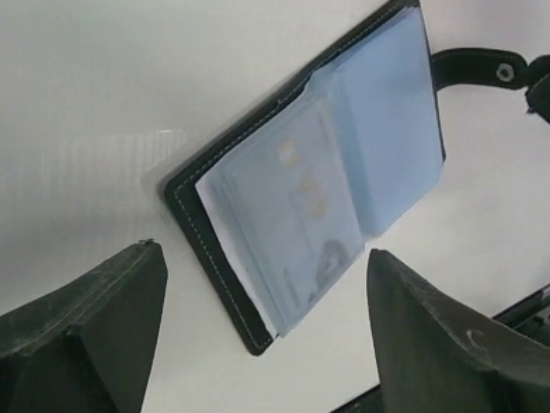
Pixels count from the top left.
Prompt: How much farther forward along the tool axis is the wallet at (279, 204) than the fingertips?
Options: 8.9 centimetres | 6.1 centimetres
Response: 6.1 centimetres

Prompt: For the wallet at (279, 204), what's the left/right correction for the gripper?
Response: right 0.7 centimetres

